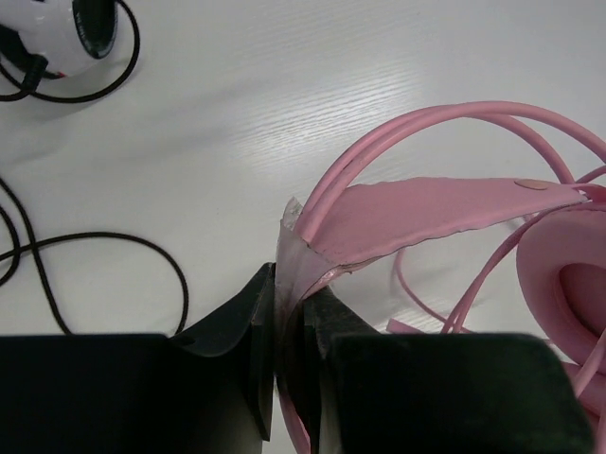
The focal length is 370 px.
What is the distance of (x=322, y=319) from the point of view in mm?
90

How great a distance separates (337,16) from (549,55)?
22.5 cm

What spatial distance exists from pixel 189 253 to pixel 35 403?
296 mm

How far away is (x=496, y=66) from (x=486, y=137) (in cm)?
7.3

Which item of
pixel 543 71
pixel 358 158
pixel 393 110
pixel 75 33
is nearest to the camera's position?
pixel 358 158

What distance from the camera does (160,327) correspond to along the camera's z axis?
0.31 meters

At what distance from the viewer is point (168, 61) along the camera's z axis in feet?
1.03

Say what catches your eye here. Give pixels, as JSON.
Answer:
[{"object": "black cable", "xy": [111, 235]}]

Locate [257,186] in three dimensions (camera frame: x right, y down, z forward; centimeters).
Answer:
(-4.3, -4.0, 32.7)

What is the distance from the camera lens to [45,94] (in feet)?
0.97

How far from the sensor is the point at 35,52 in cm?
23.9

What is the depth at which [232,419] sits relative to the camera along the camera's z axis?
0.06 meters

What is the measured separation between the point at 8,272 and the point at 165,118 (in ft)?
0.57

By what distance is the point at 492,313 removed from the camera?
0.36 metres

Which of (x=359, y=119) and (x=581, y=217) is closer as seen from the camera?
(x=581, y=217)

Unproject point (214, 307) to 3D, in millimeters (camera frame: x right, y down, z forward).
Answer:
(-79, 65, 320)

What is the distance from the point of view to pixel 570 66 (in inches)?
14.97

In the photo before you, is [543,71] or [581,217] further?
[543,71]
